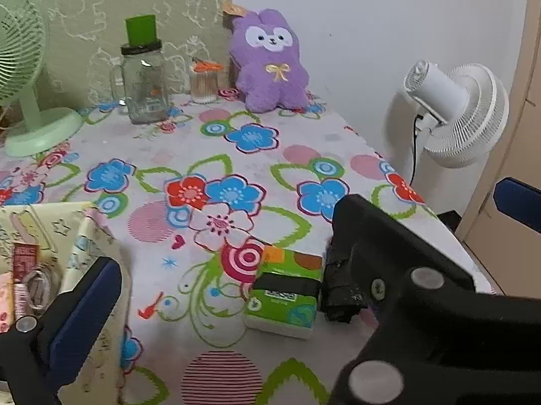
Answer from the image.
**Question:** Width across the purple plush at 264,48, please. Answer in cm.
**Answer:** roughly 11.8 cm

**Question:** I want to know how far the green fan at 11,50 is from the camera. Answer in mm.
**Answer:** roughly 331 mm

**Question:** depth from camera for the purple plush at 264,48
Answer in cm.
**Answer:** roughly 53.4 cm

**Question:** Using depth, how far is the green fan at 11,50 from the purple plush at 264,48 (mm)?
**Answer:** roughly 432 mm

